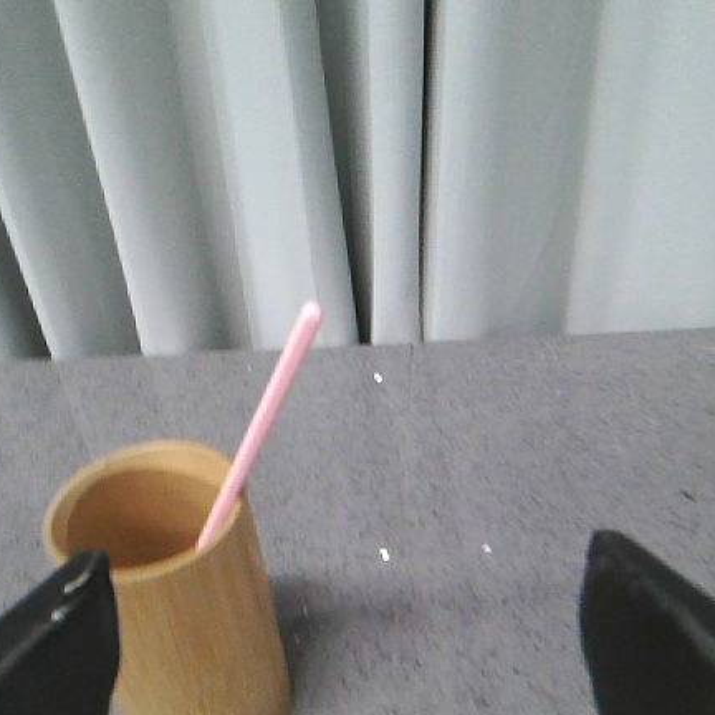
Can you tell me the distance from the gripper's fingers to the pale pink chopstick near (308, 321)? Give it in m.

Something like 0.165 m.

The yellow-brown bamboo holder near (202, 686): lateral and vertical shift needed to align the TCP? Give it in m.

Approximately 0.061 m to the left and 0.161 m down.

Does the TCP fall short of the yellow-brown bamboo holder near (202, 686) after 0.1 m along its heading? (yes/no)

yes

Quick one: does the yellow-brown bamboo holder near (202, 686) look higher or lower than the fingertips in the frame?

In the frame, the yellow-brown bamboo holder near (202, 686) appears lower than the fingertips.

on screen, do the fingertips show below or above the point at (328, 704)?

The fingertips appear above the point at (328, 704) in the photo.

